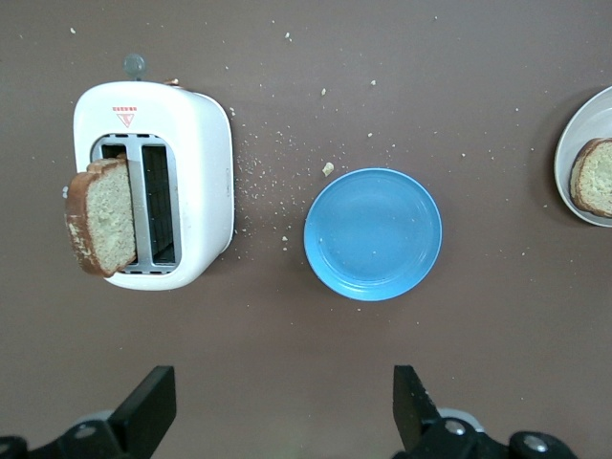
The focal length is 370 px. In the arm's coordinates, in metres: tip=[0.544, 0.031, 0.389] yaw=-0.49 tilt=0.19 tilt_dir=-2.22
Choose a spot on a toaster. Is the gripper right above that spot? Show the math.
Toaster: pixel (170, 129)
Spot straight below the gripper: (310, 202)
Error right in the image: about -0.133 m
Error up in the image: about 0.106 m
Image right, in the arm's axes = (cos(yaw), sin(yaw)) = (cos(-0.49), sin(-0.49)) = (0.882, -0.471)
Image up, in the arm's axes = (-sin(yaw), cos(yaw)) = (0.471, 0.882)
Move = error right * image right + error up * image up = -0.133 * (0.882, -0.471) + 0.106 * (0.471, 0.882) = (-0.067, 0.156) m
Target = tip + move = (0.544, 0.031) + (-0.067, 0.156) = (0.477, 0.187) m
Length of the move = sqrt((-0.067)^2 + 0.156^2) = 0.170 m
Lined up (within 0.02 m)? 0.170 >= 0.02, so no
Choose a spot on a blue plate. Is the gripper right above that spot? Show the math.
Blue plate: pixel (373, 231)
Spot straight below the gripper: (310, 202)
Error right in the image: about 0.092 m
Error up in the image: about -0.044 m
Image right, in the arm's axes = (cos(yaw), sin(yaw)) = (cos(-0.49), sin(-0.49)) = (0.882, -0.471)
Image up, in the arm's axes = (-sin(yaw), cos(yaw)) = (0.471, 0.882)
Move = error right * image right + error up * image up = 0.092 * (0.882, -0.471) + (-0.044) * (0.471, 0.882) = (0.060, -0.082) m
Target = tip + move = (0.544, 0.031) + (0.060, -0.082) = (0.604, -0.051) m
Length of the move = sqrt(0.060^2 + (-0.082)^2) = 0.102 m
Lined up (within 0.02 m)? 0.102 >= 0.02, so no
